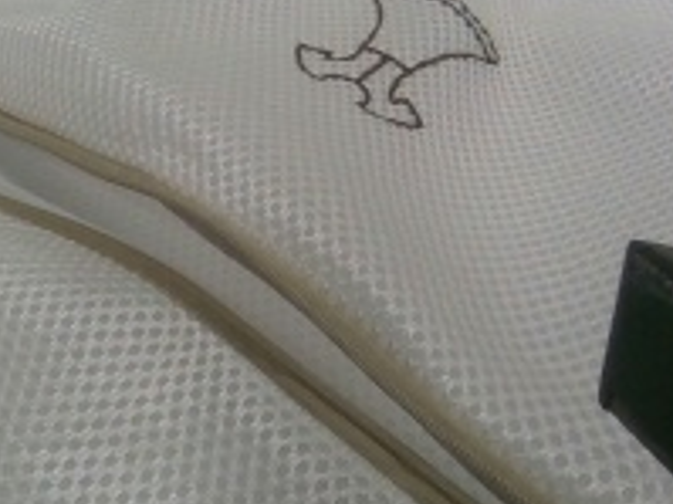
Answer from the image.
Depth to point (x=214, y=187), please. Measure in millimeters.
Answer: Depth: 180mm.
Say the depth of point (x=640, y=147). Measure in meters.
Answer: It's roughly 0.233m from the lens.
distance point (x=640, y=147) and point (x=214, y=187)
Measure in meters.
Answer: roughly 0.129m
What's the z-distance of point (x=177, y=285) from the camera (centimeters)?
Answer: It's about 17.1cm away.
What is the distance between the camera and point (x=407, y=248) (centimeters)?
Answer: Point (x=407, y=248) sits about 18.3cm away.
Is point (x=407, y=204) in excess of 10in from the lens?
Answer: no
